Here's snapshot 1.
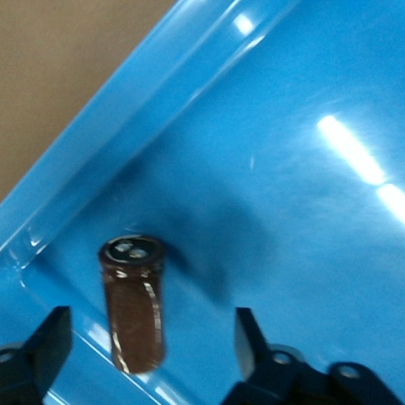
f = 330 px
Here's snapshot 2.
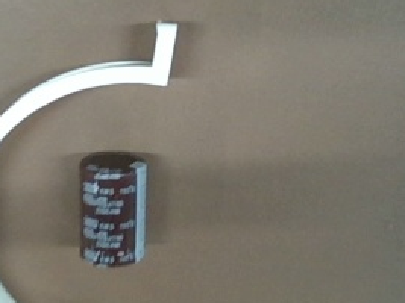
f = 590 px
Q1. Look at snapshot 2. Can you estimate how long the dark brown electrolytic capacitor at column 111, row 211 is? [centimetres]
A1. 5.1

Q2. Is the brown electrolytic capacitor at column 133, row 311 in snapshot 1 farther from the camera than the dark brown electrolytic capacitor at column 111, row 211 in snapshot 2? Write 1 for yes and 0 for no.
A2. 0

